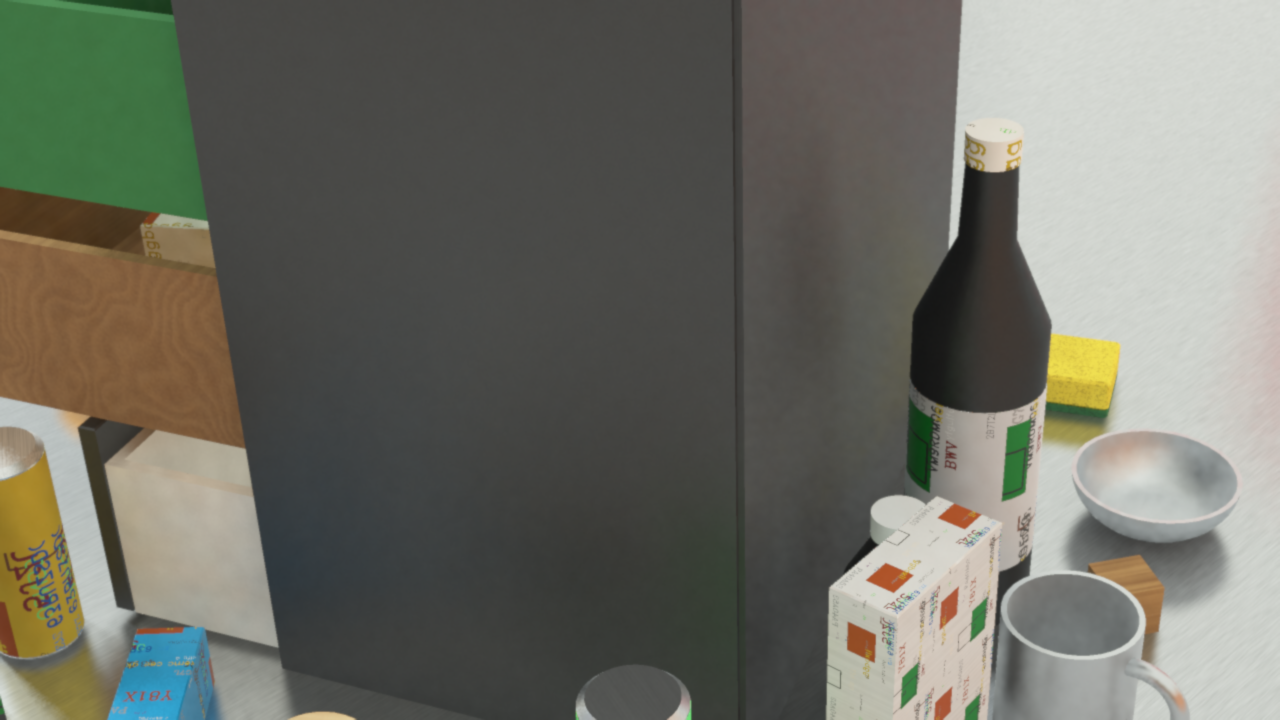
Is the bottle at pixel [982, 359] at a shallower depth than the bowl at pixel [1156, 484]? (Y/N)
=> Y
Please determine how far apart the bottle at pixel [982, 359] and the bowl at pixel [1156, 484] are. Round it. Use a full sentence.
=> In the real scene, the bottle at pixel [982, 359] and the bowl at pixel [1156, 484] are separated by 26cm, point to point.
Need depth of point [165, 581] from the camera. Round it. Use a full sentence.
=> Point [165, 581] lies at roughly 114cm from the camera.
What's the difference between how far point [71, 458] is and how far point [72, 705] is from the camera? Round it. Use a full sentence.
=> The depth of point [71, 458] exceeds that of point [72, 705] by 22cm.
How far does point [1043, 464] sit from point [72, 705]? Round it. Use a full sentence.
=> The distance separating point [72, 705] and point [1043, 464] is roughly 62cm.
